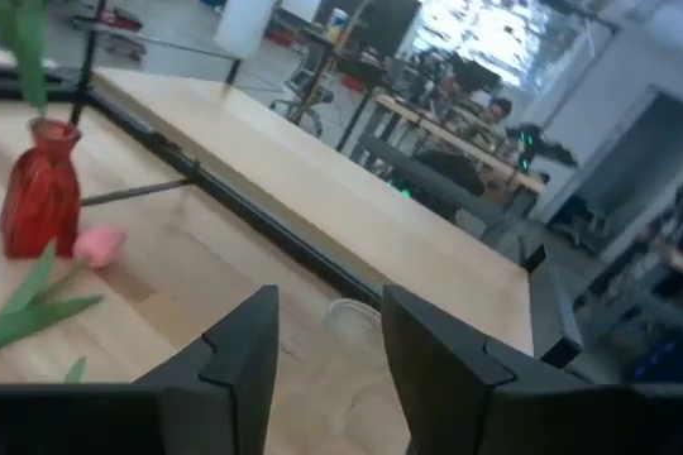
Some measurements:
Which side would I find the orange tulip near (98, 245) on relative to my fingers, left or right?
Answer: left
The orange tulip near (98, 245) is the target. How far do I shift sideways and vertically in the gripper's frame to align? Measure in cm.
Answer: left: 17.8 centimetres and down: 8.0 centimetres
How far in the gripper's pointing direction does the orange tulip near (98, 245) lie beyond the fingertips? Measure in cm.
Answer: roughly 22.6 centimetres
